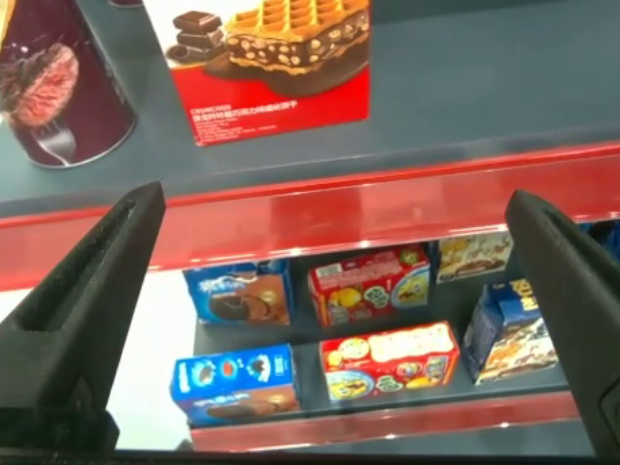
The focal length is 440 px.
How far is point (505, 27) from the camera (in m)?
0.272
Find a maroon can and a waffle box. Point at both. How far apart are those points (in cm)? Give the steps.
Maroon can: at (12, 23), depth: about 17.8 cm
Waffle box: at (262, 37), depth: about 18.9 cm
Difference in the image plane: about 10.2 cm
Depth difference = 18.9 - 17.8 = 1.1 cm
Straight-line distance = sqrt(difference in the image plane^2 + depth difference^2) = sqrt(10.2^2 + 1.1^2) = 10.3 cm
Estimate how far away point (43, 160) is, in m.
0.229
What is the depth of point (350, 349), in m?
0.473
